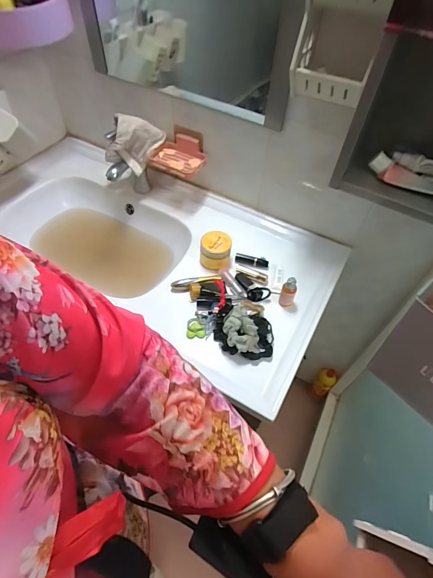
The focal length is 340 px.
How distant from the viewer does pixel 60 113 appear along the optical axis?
0.924m

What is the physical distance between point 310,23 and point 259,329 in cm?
48.0

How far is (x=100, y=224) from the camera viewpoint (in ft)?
3.126

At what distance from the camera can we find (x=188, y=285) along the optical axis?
2.350 feet

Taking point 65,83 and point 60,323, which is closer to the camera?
point 60,323

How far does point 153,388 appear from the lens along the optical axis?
249mm

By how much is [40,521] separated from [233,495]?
0.410 feet

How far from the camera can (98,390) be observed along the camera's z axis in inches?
9.44

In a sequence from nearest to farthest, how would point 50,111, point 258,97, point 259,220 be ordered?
1. point 259,220
2. point 50,111
3. point 258,97

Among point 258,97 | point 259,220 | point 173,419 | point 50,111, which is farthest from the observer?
point 258,97

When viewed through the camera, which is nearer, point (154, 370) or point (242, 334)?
point (154, 370)

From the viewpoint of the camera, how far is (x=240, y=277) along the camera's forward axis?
29.33 inches

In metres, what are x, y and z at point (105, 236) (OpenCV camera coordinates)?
(-0.317, -0.149, 0.958)

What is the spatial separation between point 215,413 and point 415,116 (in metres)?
0.718

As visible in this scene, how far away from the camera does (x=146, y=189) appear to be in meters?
0.917

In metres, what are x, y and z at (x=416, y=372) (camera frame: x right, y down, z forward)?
(0.177, 0.074, 0.297)

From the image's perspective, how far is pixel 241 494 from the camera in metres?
0.241

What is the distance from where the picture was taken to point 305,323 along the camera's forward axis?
0.673 metres

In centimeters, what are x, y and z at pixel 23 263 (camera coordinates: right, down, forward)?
(-12.1, -1.6, 21.0)

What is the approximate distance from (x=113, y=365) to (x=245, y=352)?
40.9 centimetres

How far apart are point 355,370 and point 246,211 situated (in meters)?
0.613

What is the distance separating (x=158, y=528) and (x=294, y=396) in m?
0.669

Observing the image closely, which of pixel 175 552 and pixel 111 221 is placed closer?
pixel 111 221
